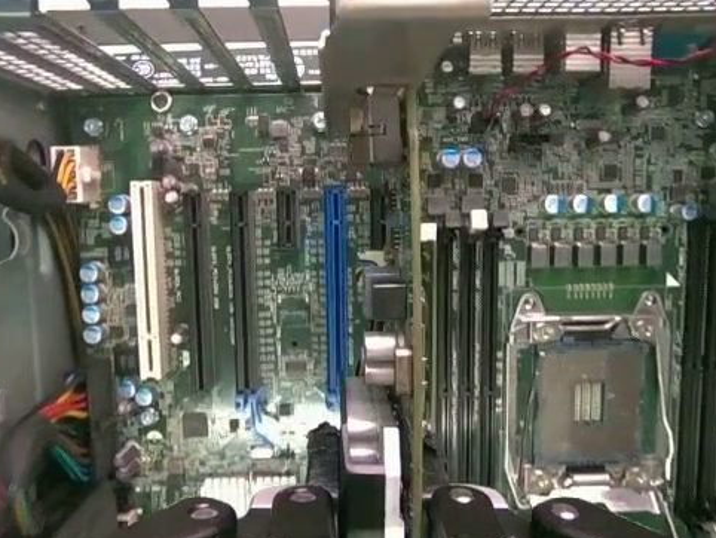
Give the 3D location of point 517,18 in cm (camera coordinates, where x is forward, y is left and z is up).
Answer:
(22.0, -6.0, 9.4)

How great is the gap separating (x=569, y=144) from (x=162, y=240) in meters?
0.185

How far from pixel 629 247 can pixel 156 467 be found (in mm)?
237

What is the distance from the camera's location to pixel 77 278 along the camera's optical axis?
0.257 meters

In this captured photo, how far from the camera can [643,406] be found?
0.274 metres

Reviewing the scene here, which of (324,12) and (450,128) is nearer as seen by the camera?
(324,12)

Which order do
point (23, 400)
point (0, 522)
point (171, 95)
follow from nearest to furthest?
1. point (0, 522)
2. point (23, 400)
3. point (171, 95)

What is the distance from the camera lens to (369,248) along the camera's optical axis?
0.856ft

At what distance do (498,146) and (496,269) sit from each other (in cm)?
5.5

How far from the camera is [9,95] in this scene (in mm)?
216

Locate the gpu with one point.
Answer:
(418, 394)

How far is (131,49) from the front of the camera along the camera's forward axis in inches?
7.41

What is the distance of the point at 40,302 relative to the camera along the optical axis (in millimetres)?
237

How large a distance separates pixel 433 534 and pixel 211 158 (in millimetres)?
197

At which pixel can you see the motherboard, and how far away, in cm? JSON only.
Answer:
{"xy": [268, 290], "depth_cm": 26.2}

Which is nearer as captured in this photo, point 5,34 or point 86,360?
point 5,34

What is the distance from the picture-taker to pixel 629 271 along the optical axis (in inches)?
10.58

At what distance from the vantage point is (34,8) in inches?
5.75

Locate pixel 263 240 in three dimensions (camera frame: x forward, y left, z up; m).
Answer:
(0.261, 0.042, 0.013)
